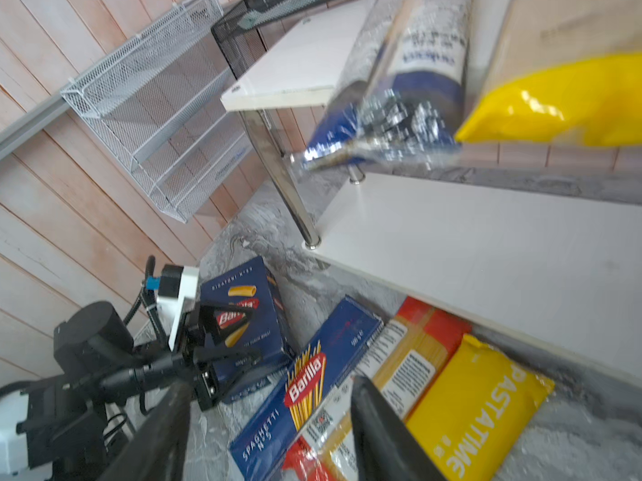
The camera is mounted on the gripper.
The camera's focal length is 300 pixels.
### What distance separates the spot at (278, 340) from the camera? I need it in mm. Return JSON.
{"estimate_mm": 446}

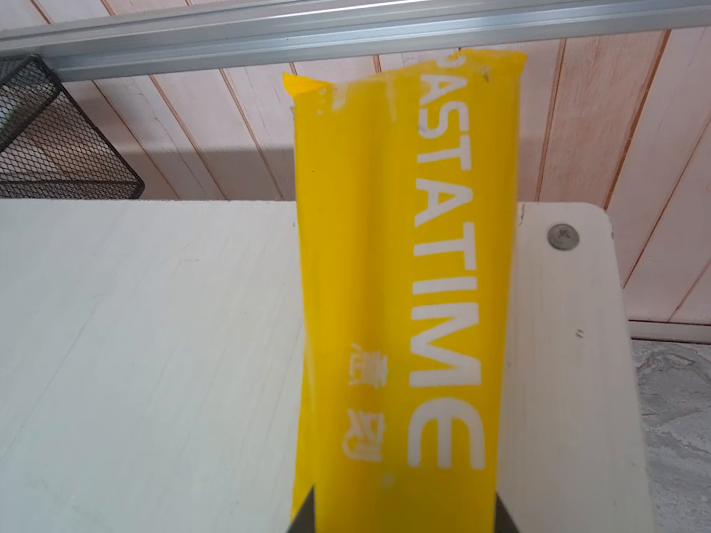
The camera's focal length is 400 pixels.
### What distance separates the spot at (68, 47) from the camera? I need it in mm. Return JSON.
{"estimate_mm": 331}

